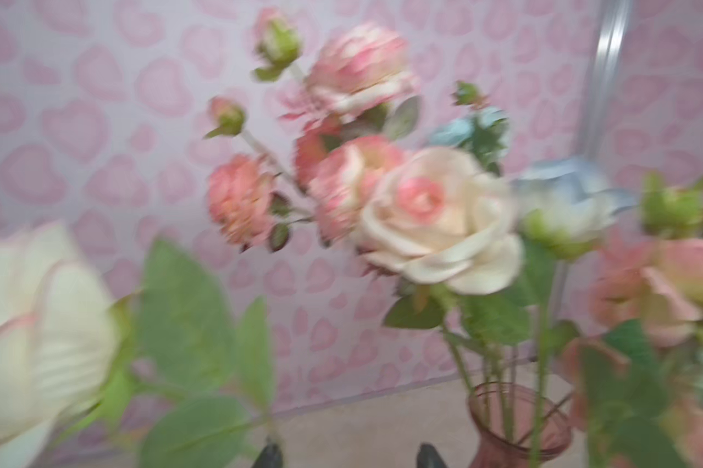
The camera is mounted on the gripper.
The gripper's maximum opening is 9 cm. Is the pink rosebud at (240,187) too wide to go between the fingers? No
Going by the photo, to move the pink rosebud to where the bloom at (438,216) is, would you go right or left? Right
Does the pink rosebud lie closer to the camera than the bloom, or farther from it? Farther
Is the bloom too wide relative to a 20 cm gripper opening? No
